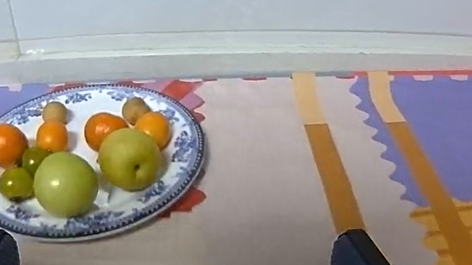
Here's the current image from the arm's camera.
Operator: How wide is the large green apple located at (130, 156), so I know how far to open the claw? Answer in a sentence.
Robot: My estimate is 1.9 inches.
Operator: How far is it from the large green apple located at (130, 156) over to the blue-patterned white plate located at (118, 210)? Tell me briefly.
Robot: Just about 1.7 inches.
